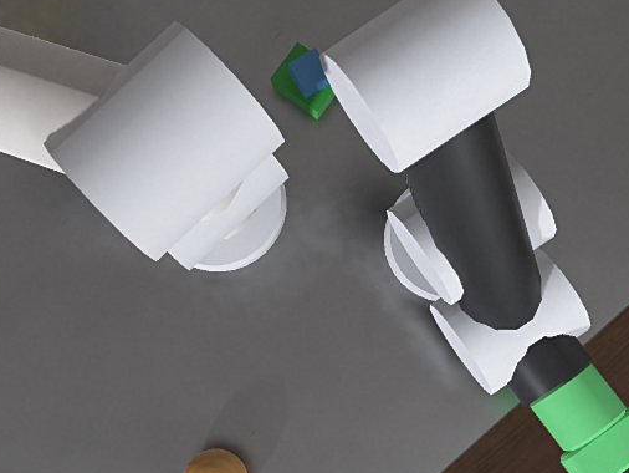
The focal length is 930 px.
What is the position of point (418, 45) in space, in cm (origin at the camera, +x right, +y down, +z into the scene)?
(6.4, -11.9, 58.2)

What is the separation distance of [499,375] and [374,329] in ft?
0.548

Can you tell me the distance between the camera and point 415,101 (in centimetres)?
58.3

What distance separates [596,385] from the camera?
0.796 metres

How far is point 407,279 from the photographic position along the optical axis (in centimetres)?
90.4

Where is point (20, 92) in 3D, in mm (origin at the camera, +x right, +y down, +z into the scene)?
(-186, -91, 585)

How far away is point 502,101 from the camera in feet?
2.038

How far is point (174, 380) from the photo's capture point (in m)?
0.931

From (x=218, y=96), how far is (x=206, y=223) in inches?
8.01

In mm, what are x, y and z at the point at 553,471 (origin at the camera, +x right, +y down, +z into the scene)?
(381, 374, 1498)

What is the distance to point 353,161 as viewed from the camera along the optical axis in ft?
3.118

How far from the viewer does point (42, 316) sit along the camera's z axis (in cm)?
93.9

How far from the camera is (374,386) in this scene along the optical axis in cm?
92.9

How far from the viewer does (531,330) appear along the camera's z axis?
31.25 inches
